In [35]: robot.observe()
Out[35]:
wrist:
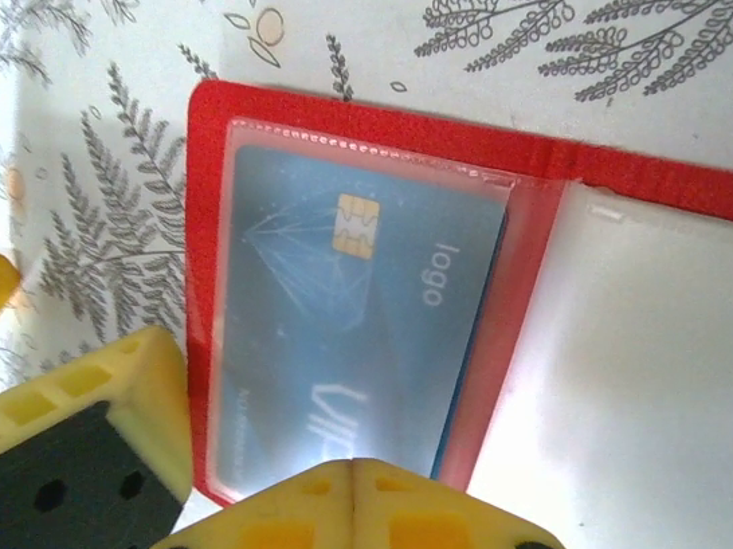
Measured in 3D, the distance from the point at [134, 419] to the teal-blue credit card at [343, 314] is 4.8 centimeters.
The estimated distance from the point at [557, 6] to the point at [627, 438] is 7.1 centimeters.
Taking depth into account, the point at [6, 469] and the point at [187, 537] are 4.2 centimeters apart.
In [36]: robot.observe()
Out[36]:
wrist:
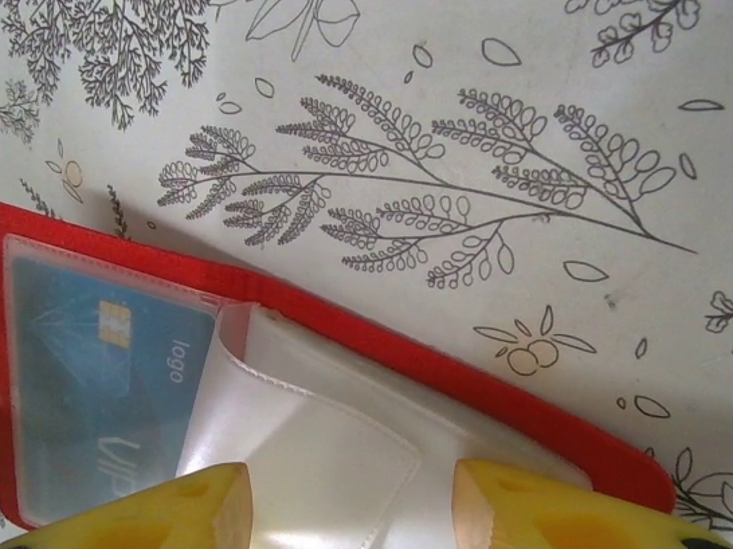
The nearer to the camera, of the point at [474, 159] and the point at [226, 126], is the point at [474, 159].
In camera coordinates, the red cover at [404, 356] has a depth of 10.1 centimeters.
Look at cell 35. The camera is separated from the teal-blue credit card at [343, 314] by 10.2 centimeters.
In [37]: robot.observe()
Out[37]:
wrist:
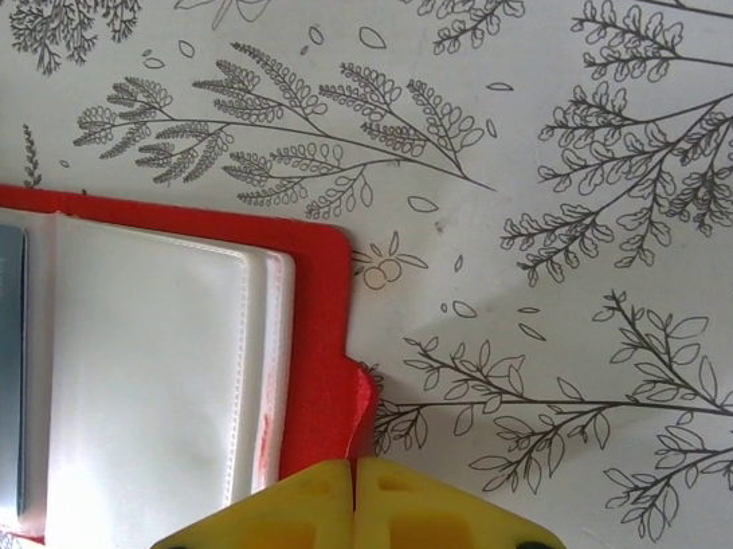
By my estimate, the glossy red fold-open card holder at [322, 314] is 11.9 centimeters from the camera.
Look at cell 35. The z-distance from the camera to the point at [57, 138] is 16.0 centimeters.
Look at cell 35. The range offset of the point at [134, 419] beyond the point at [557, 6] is 2.2 centimeters.
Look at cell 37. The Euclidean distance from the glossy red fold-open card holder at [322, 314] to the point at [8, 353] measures 9.4 centimeters.
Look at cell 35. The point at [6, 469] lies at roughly 8.4 centimeters from the camera.
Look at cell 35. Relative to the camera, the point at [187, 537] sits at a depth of 6.4 centimeters.
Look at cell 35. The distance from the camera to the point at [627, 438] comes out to 8.8 centimeters.
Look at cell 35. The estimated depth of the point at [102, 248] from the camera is 15.9 centimeters.
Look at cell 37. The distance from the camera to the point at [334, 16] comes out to 11.5 centimeters.
